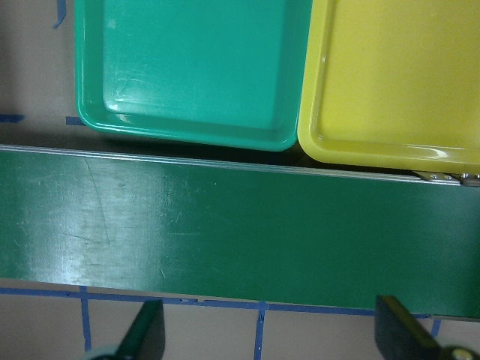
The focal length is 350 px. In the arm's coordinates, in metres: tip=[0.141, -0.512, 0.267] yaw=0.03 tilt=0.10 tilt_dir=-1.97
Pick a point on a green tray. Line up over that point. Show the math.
Green tray: at (207, 71)
Spot straight below the gripper: (261, 197)
Gap right in the picture ≈ -0.058 m
Gap up in the picture ≈ 0.131 m
Picture right, in the arm's axes = (cos(yaw), sin(yaw)) = (cos(0.03), sin(0.03)) = (1.000, 0.030)
Picture up, in the arm's axes = (-sin(yaw), cos(yaw)) = (-0.030, 1.000)
Move = gap right × picture right + gap up × picture up = -0.058 × (1.000, 0.030) + 0.131 × (-0.030, 1.000) = (-0.062, 0.129) m
New position = tip + move = (0.141, -0.512) + (-0.062, 0.129) = (0.079, -0.383) m
Distance to move = √((-0.062)² + 0.129²) = 0.143 m
Lined up already (within 0.02 m)? 0.143 ≥ 0.02, so no
